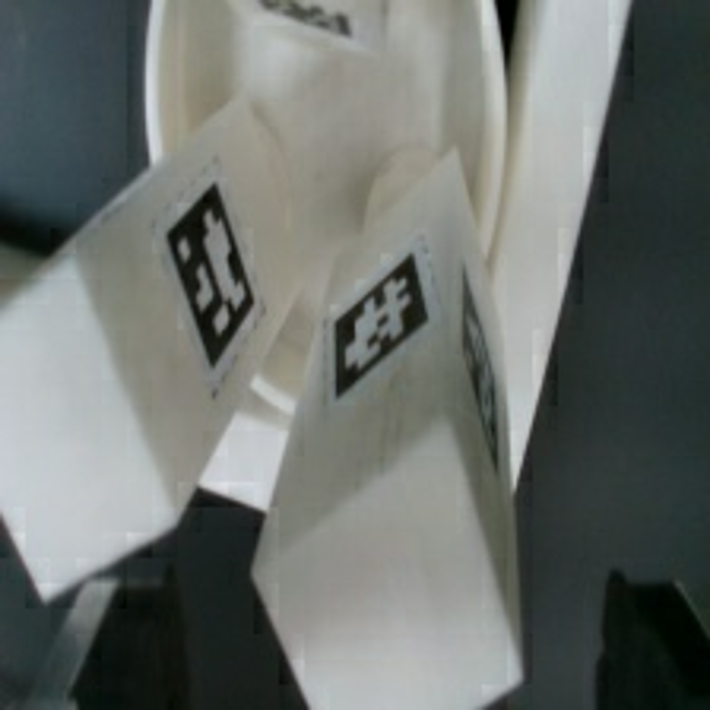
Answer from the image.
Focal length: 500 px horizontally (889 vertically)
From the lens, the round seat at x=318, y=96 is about 6.2 inches away.
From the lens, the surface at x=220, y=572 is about 8.8 inches away.
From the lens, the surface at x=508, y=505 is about 4.1 inches away.
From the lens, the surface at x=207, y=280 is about 4.6 inches away.
